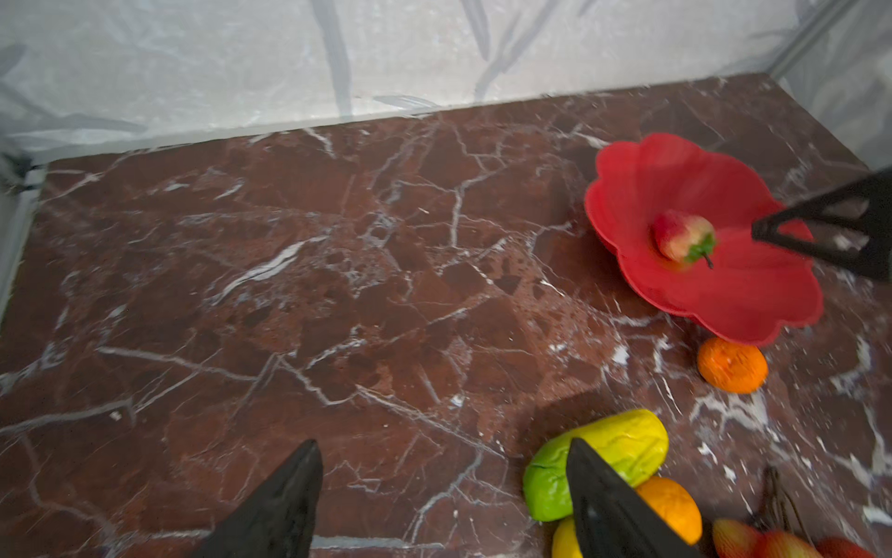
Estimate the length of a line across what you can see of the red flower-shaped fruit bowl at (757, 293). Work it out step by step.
Real size ≈ 24.5 cm
Edge pixels: (642, 141), (766, 343)
Apparent size = sqrt((766 - 642)^2 + (343 - 141)^2) = 237 px
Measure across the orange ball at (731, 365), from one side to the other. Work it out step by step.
Real size ≈ 4.1 cm
Edge pixels: (726, 390), (737, 344)
Apparent size = sqrt((737 - 726)^2 + (390 - 344)^2) = 47 px
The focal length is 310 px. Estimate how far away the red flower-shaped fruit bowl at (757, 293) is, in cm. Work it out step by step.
Depth = focal length * real size / apparent size = 310 * 24.5 / 237 = 32.0 cm
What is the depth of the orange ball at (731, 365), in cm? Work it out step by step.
Depth = focal length * real size / apparent size = 310 * 4.1 / 47 = 27.0 cm
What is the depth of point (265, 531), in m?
0.07
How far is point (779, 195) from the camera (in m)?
0.45
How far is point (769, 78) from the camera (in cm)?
58.1
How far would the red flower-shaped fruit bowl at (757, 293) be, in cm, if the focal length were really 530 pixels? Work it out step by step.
Depth = focal length * real size / apparent size = 530 * 24.5 / 237 = 54.8 cm
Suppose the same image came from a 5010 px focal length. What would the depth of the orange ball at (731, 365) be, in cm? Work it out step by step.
Depth = focal length * real size / apparent size = 5010 * 4.1 / 47 = 437.0 cm
